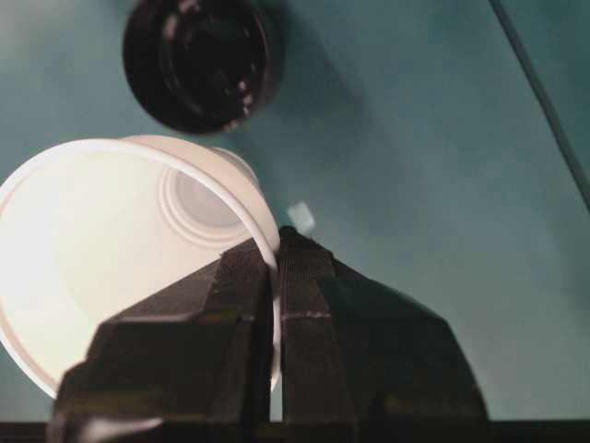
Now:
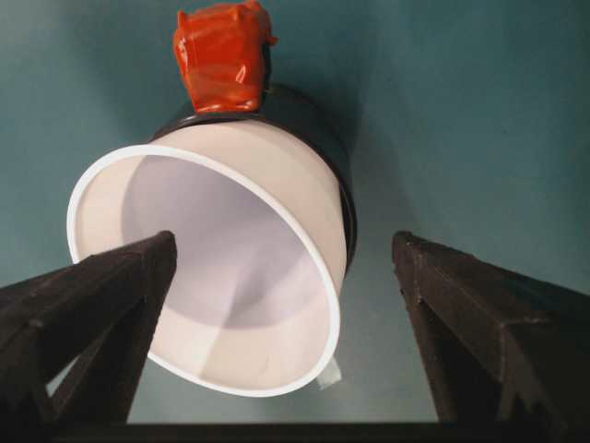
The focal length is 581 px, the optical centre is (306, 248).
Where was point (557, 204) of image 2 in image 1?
[441, 55]
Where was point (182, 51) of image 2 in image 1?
out of view
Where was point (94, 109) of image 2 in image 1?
[121, 38]
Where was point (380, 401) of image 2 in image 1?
[348, 240]
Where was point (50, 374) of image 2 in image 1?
on the gripper
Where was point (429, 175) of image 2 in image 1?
[345, 48]
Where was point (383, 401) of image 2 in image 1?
[351, 240]
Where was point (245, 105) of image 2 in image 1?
out of view
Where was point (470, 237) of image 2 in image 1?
[385, 90]
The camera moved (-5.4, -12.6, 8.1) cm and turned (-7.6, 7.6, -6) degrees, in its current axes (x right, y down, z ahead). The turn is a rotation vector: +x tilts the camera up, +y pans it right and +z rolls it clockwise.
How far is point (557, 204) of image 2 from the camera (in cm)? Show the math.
In image 1: (441, 55)
Lens distortion: small
Corrected for the turn = (441, 55) rotated by (7.6, -7.6, 6) degrees = (391, -17)
Shift in y = -17 - 204 = -221 px
Pixels from centre = -17 - 248 = -265 px
Depth = (focal length × move down - pixels from centre × move ahead) / shift = (581 × (-12.6) - (-265) × 8.1) / (-221) = (-7320.6 - (-2146.5)) / (-221) = -5174.1 / (-221) = 23.4 cm
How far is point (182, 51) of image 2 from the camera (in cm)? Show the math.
In image 1: out of view, so can't triangulate
Depth by eye ≈ 14.4 cm
